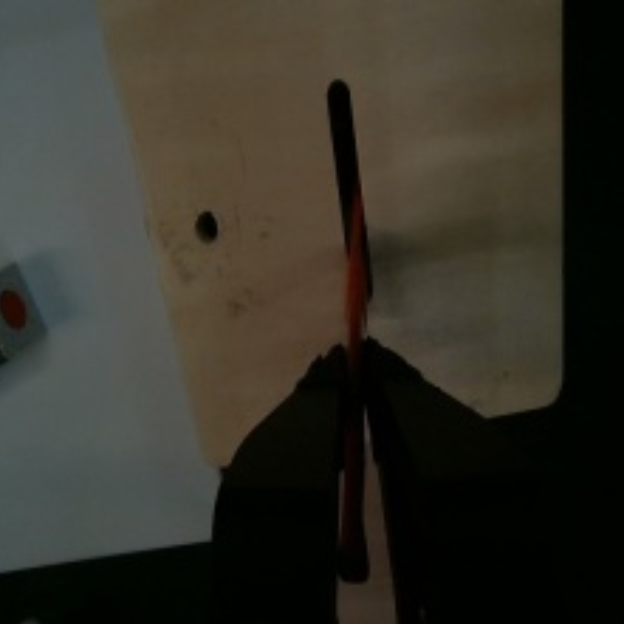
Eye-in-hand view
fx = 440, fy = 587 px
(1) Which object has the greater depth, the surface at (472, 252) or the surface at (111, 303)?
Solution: surface at (111, 303)
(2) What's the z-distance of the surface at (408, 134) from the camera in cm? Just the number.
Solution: 14.9
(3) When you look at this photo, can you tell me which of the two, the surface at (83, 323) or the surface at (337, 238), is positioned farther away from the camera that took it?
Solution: surface at (83, 323)
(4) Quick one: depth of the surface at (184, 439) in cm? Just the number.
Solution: 31.5
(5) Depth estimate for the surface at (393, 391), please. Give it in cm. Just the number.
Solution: 10.5
